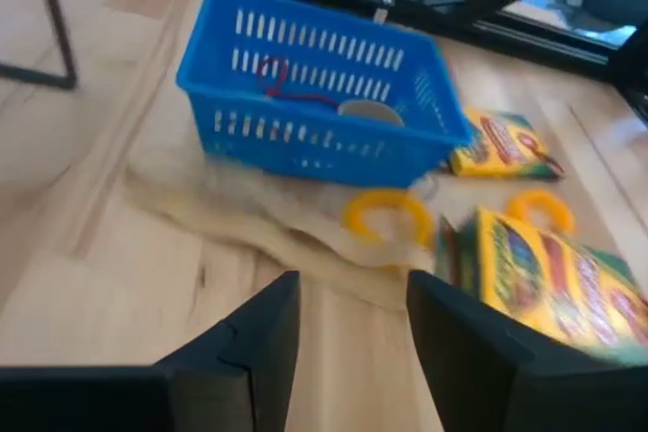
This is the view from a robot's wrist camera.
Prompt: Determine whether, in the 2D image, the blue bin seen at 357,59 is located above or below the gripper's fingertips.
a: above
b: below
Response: a

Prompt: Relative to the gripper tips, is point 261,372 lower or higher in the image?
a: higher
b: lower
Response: b

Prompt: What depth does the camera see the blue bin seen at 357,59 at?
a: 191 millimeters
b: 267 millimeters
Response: b

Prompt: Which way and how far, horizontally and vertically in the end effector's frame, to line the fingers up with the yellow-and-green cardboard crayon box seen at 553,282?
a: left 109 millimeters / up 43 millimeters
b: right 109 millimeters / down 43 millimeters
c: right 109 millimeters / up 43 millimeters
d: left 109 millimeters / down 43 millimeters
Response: b

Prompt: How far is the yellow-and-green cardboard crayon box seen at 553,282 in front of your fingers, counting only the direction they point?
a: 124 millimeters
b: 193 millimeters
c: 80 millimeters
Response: c

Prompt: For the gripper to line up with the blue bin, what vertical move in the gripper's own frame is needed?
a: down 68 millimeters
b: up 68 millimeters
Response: b

